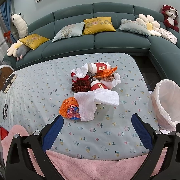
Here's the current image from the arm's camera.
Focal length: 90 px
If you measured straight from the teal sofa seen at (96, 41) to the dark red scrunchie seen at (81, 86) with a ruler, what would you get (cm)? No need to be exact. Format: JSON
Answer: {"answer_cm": 72}
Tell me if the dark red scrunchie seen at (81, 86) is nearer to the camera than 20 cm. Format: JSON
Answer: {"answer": false}
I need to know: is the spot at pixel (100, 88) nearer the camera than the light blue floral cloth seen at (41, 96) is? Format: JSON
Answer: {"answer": true}
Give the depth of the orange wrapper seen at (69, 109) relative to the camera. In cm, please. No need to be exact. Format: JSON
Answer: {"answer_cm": 31}
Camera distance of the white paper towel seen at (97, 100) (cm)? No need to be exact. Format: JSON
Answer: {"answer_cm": 25}
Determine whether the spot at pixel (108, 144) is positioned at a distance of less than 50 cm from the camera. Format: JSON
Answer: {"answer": true}
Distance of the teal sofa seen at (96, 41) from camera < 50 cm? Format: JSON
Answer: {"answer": false}
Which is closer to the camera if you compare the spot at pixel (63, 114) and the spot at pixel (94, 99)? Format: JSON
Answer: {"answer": "spot at pixel (94, 99)"}
